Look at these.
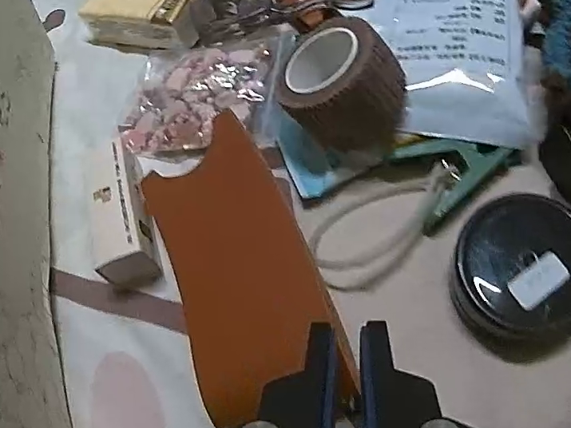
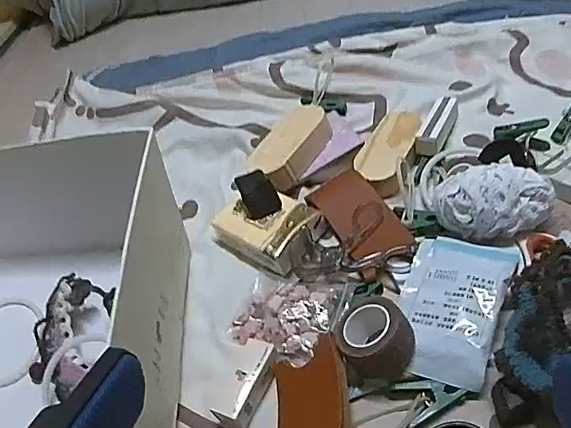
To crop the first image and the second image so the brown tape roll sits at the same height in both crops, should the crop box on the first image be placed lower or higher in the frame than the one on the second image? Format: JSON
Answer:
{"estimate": "higher"}
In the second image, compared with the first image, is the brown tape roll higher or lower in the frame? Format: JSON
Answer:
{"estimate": "lower"}
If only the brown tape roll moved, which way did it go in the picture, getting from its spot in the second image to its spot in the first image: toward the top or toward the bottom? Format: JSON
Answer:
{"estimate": "toward the top"}
